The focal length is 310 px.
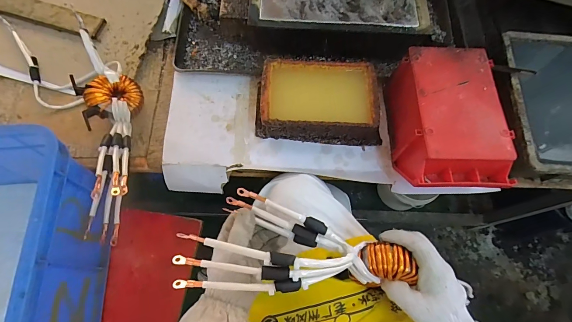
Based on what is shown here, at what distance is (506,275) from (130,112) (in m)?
1.462

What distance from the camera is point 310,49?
0.619m

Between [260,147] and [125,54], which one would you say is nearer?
[260,147]

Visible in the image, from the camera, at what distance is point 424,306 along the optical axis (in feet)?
1.144

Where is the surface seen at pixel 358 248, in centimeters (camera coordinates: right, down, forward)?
(9.0, 10.9, 38.3)

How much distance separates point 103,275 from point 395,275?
483 mm

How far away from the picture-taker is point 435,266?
1.163 feet

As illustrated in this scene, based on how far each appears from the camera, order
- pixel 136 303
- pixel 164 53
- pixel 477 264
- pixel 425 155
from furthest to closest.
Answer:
pixel 477 264, pixel 164 53, pixel 136 303, pixel 425 155

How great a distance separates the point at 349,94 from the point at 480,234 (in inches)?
42.66

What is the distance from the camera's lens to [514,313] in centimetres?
121.0

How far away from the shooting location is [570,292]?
1.221 meters

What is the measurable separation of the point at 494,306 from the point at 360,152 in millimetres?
1078

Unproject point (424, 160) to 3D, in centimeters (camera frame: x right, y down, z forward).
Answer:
(20.6, -0.1, 45.8)

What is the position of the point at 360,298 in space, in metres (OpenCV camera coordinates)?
(0.103, 0.189, 0.424)

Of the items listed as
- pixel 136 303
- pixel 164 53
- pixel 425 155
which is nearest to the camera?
pixel 425 155

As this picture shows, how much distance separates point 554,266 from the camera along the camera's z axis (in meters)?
1.249

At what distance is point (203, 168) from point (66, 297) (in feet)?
0.896

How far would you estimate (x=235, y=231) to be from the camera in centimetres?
38.7

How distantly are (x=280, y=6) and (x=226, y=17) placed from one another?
104 millimetres

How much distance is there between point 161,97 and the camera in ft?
2.057

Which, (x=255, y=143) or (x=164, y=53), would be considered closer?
(x=255, y=143)

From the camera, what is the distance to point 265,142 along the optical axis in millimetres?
567
